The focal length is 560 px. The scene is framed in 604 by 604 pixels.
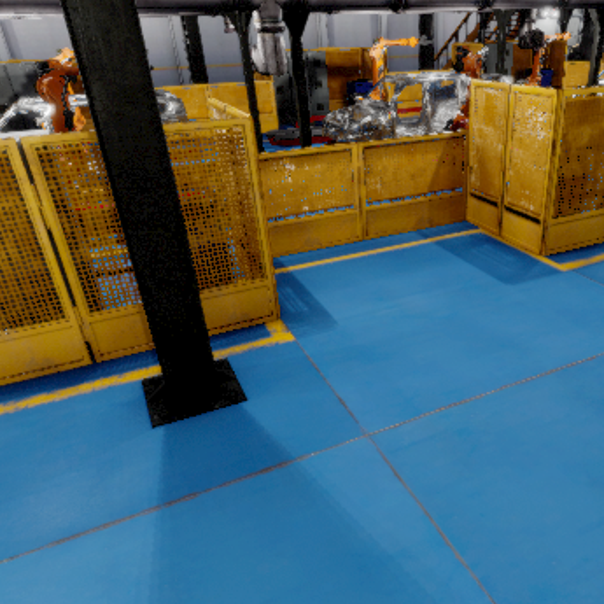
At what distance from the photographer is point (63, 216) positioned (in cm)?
576

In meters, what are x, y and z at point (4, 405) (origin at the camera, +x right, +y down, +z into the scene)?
(-2.70, 1.00, 5.79)

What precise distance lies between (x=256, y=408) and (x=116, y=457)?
119 centimetres

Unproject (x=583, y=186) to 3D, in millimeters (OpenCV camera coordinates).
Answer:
(4085, -1670, 7618)

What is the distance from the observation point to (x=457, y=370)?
540 cm

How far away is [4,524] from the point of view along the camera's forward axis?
4.34 metres

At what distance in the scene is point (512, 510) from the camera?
370cm

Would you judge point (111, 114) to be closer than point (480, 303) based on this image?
Yes

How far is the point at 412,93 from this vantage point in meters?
20.1

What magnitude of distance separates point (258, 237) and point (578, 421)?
12.6 feet

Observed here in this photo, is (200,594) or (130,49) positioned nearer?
(200,594)

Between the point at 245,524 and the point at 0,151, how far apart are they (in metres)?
3.80

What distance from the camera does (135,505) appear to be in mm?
4322

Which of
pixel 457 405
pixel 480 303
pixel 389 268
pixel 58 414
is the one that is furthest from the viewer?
pixel 389 268

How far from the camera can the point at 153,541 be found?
3.97 meters

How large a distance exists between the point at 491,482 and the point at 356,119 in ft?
40.1

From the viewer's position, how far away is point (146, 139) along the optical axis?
4.48 metres

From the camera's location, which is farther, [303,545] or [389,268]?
[389,268]

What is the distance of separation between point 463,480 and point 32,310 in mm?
4404

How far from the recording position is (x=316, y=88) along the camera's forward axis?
2032cm

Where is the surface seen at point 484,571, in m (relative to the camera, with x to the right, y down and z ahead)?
(1.16, 1.72, 3.30)

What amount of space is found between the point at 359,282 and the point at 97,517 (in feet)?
14.4

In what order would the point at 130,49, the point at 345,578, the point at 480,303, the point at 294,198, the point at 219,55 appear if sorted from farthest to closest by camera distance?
the point at 219,55, the point at 294,198, the point at 480,303, the point at 130,49, the point at 345,578
